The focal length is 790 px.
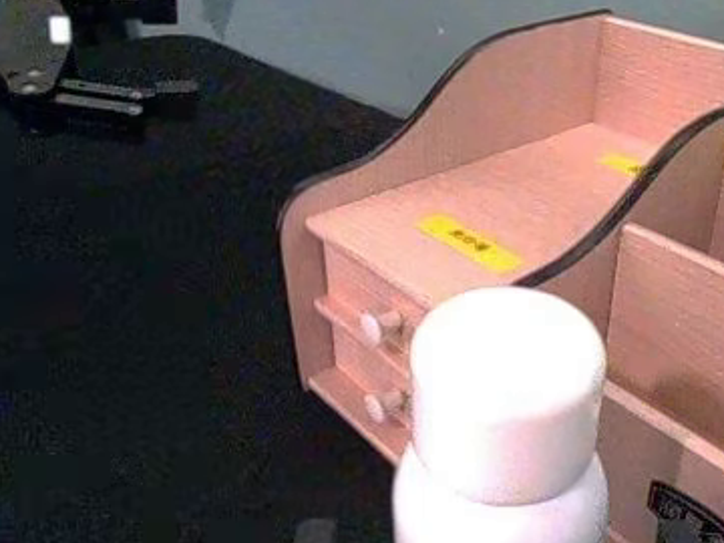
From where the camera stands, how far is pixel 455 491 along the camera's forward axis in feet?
0.47

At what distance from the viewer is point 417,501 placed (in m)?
0.15

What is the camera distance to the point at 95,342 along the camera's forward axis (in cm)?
40.3

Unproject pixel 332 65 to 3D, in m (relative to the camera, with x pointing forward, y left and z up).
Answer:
(0.717, 0.024, 0.183)

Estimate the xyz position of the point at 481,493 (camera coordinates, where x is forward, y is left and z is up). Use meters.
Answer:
(0.138, -0.021, -0.039)

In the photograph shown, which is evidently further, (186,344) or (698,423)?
(186,344)

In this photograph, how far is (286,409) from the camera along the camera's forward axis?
1.148ft

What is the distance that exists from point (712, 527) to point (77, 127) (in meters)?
0.31

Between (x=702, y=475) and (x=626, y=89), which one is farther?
(x=626, y=89)

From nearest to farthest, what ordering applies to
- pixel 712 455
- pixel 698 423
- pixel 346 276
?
pixel 712 455 → pixel 698 423 → pixel 346 276

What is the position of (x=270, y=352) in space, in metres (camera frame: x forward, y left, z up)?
(0.386, 0.043, -0.039)

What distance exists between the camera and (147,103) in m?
0.37

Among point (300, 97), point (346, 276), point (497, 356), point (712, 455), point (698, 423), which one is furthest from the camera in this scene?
point (300, 97)

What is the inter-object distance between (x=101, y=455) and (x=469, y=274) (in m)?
0.17

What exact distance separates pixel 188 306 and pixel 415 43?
0.993 ft

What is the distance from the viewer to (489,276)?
0.28 metres

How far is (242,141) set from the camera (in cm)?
62.5

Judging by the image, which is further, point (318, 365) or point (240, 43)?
point (240, 43)

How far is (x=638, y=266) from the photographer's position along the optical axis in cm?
25.7

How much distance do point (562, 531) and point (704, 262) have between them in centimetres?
12.7

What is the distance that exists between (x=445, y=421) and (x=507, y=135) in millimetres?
257

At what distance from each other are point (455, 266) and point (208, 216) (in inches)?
10.68

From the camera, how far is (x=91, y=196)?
1.818ft
